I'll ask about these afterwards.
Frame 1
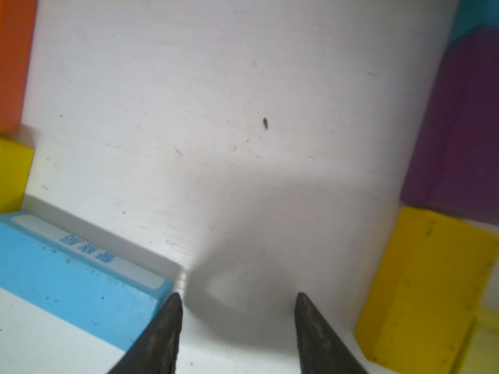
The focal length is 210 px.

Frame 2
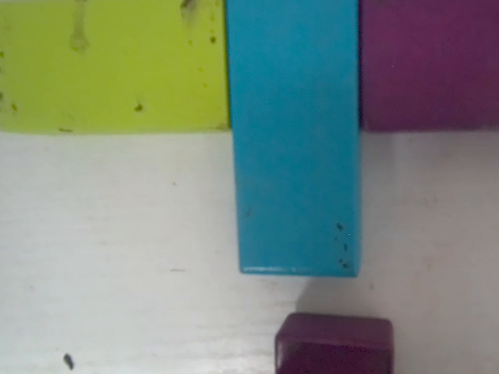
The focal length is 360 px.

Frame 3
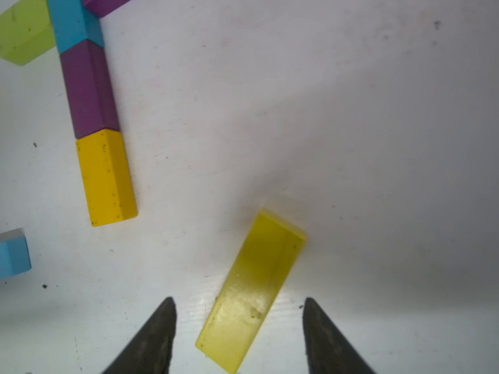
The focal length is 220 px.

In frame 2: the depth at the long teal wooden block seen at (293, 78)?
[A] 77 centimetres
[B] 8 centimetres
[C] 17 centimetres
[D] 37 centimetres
[B]
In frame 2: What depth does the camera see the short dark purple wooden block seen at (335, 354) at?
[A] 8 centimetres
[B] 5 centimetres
[A]
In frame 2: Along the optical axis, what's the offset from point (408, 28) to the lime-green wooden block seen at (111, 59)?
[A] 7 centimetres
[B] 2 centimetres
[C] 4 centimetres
[B]
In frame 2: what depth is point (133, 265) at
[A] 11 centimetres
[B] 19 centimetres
[A]
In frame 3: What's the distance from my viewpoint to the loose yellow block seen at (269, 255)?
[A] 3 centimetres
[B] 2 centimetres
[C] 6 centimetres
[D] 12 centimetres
[D]
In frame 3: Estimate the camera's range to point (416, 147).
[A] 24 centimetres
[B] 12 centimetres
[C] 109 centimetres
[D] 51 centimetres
[B]
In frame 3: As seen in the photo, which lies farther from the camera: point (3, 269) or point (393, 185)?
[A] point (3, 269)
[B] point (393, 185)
[A]
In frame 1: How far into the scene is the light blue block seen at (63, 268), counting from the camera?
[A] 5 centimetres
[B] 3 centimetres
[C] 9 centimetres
[C]
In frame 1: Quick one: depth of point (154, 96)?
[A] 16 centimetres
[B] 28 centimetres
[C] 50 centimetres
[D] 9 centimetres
[D]
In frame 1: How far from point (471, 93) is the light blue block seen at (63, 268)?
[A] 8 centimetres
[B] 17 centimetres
[B]
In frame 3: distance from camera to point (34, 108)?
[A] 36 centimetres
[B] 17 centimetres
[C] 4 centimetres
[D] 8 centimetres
[B]
